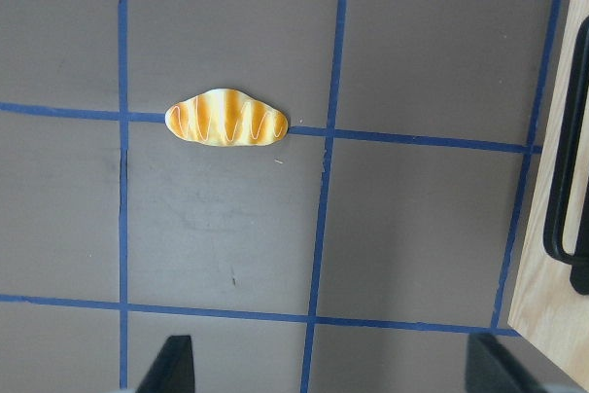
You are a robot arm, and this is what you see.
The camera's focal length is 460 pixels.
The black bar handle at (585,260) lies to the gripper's right.
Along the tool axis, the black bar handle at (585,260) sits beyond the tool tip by 156 mm.
